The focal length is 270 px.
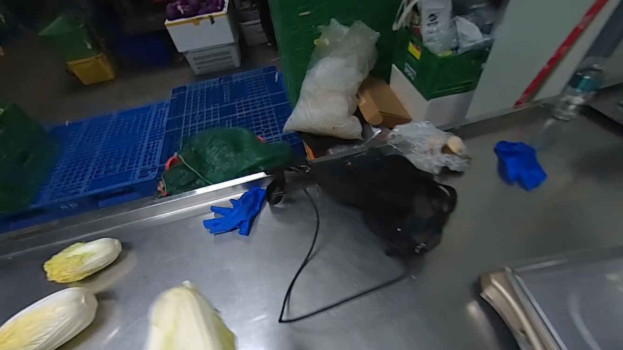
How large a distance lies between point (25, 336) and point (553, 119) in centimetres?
127.9

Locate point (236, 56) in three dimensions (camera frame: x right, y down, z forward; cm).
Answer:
(-70.2, -111.1, 251.6)

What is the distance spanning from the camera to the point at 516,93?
96.0 centimetres

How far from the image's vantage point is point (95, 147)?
6.593 ft

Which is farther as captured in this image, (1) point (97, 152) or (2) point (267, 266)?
(1) point (97, 152)

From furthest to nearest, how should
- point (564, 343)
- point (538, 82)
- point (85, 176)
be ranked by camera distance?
point (85, 176) → point (538, 82) → point (564, 343)

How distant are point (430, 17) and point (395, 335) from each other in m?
1.073

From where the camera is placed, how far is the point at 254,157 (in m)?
1.217

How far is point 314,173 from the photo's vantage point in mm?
674

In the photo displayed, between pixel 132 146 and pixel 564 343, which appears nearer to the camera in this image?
pixel 564 343

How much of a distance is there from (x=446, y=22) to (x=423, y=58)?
0.147 m

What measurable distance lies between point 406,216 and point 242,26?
257.1cm

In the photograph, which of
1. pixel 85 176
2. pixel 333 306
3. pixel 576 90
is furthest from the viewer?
pixel 85 176

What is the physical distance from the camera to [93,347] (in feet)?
1.695

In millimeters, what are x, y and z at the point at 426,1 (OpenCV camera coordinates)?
(428, -647, 1005)

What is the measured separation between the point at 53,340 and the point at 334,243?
0.550 metres

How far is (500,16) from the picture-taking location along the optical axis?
3.014ft

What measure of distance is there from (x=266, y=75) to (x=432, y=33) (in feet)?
4.517

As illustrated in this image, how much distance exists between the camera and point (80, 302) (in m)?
0.507

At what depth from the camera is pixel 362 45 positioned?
1215 millimetres

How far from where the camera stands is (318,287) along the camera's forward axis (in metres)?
0.561

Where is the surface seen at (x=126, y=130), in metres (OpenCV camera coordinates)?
(-1.442, -0.350, 2.099)

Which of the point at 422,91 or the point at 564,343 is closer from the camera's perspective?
the point at 564,343
